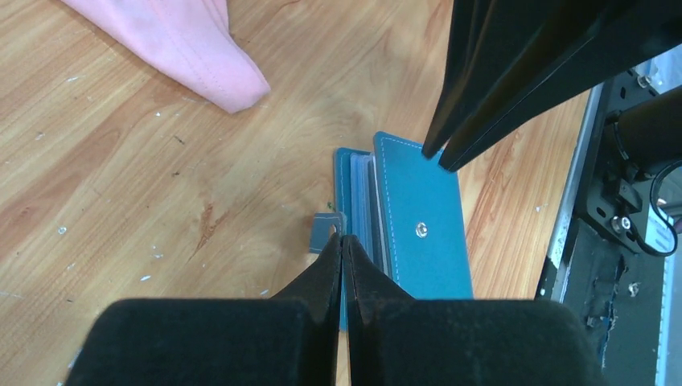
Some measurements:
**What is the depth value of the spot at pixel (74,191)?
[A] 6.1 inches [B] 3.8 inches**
A

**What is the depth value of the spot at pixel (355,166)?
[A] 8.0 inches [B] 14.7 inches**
A

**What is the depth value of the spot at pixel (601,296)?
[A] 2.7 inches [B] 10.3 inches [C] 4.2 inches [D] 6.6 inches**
B

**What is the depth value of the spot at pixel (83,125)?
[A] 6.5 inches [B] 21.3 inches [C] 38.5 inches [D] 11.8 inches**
A

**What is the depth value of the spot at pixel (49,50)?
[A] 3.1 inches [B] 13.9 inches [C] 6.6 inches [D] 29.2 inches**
C

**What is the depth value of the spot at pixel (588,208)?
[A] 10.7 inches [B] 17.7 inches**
A

